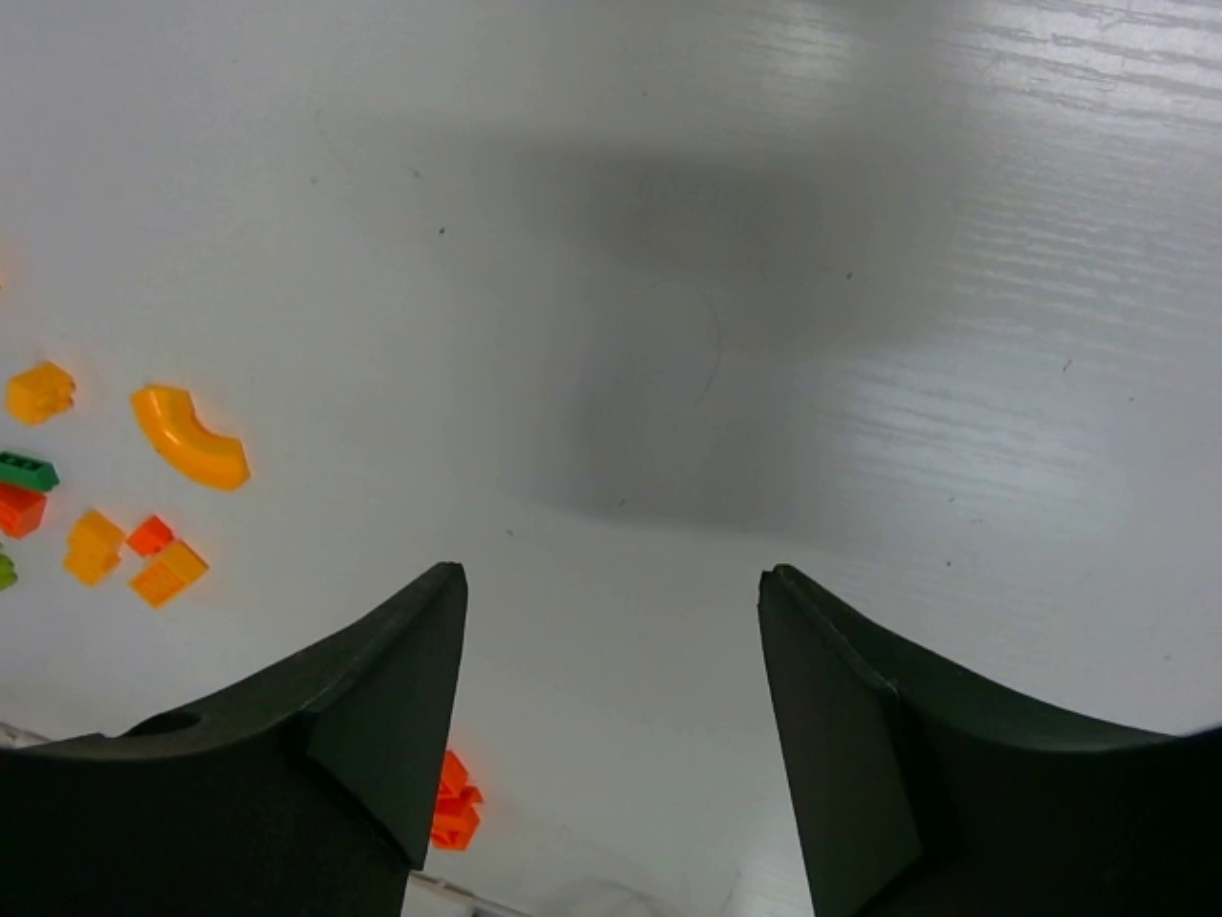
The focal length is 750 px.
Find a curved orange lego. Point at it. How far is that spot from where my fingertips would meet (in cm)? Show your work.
Where the fingertips would meet: pixel (610, 577), depth ~ 14.9 cm
Curved orange lego: pixel (205, 457), depth ~ 25.2 cm
Ahead = object depth - fingertip depth = 25.2 - 14.9 = 10.3 cm
Right of the fingertips ~ -13.9 cm
Down from the fingertips ~ -2.5 cm
Total distance = sqrt(ahead**2 + right**2 + down**2) = sqrt(10.3**2 + (-13.9)**2 + (-2.5)**2) = 17.5 cm
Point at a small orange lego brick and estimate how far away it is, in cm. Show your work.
Pixel: (41, 392)
Opposite edges: (28, 372), (50, 414)
Apparent size = sqrt((50 - 28)**2 + (414 - 372)**2) = 47 px
Real size ~ 1.6 cm
Depth = focal length * real size / apparent size = 750 * 1.6 / 47 = 25.5 cm
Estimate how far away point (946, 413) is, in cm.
17.9
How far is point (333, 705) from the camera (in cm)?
8.0
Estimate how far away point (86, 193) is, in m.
0.22
